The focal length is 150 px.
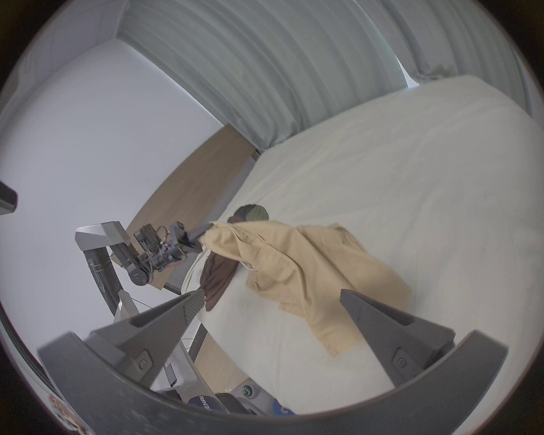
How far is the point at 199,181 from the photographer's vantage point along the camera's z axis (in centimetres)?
104.3

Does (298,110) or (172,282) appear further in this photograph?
(298,110)

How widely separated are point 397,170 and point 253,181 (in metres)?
0.881

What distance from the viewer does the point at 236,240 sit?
337 millimetres

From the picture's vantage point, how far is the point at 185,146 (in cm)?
105.2

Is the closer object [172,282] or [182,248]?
[182,248]

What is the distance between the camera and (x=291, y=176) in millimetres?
717

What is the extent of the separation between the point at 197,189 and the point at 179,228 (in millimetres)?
799

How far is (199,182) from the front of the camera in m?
1.039

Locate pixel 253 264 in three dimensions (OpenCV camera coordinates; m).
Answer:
(-0.041, 0.108, 0.328)

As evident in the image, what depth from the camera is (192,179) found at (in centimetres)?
100.6

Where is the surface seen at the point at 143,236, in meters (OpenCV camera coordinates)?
(-0.339, 0.051, 0.310)

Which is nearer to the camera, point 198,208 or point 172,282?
point 172,282

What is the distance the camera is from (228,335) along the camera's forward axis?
0.368 metres

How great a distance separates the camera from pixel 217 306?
0.490 metres

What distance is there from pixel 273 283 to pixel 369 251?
256 millimetres

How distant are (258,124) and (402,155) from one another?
48.94 inches

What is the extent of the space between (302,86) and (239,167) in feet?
2.813

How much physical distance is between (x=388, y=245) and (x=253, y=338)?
39.4cm

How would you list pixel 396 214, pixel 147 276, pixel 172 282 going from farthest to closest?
pixel 172 282
pixel 147 276
pixel 396 214

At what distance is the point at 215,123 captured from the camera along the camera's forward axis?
127.2cm

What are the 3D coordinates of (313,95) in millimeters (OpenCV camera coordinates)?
(308, -906, 884)

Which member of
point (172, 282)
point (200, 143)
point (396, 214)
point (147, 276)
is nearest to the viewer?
point (396, 214)
